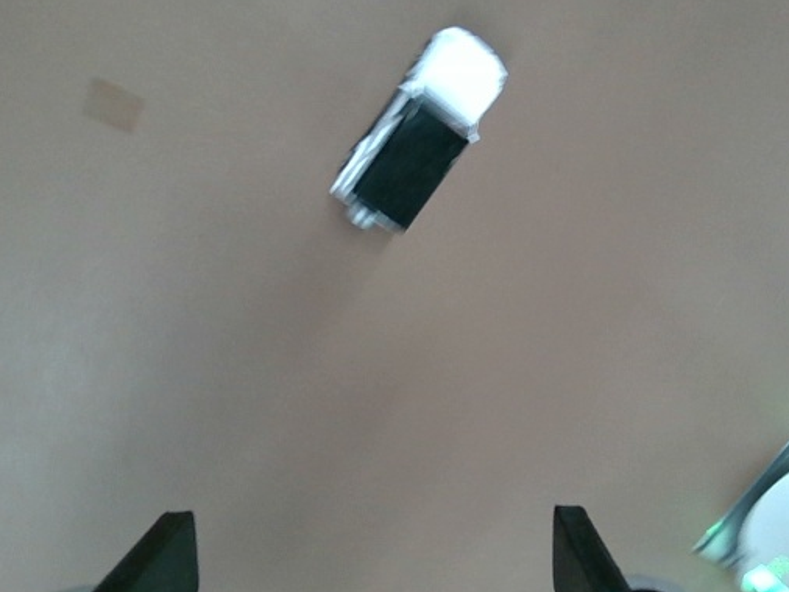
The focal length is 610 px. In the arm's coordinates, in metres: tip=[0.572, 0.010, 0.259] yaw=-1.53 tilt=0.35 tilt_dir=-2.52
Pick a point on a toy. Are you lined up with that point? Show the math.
Toy: pixel (420, 155)
Where the gripper would land: (320, 240)
Gap right in the image ~ 0.062 m
Gap up in the image ~ 0.060 m
Image right, in the arm's axes = (cos(yaw), sin(yaw)) = (cos(-1.53), sin(-1.53)) = (0.041, -0.999)
Image up, in the arm's axes = (-sin(yaw), cos(yaw)) = (0.999, 0.041)
Move = gap right * image right + gap up * image up = 0.062 * (0.041, -0.999) + 0.060 * (0.999, 0.041) = (0.062, -0.059) m
Target = tip + move = (0.572, 0.010) + (0.062, -0.059) = (0.634, -0.049) m
Distance to move = sqrt(0.062**2 + (-0.059)**2) = 0.086 m
Lined up (within 0.02 m)? 0.086 >= 0.02, so no
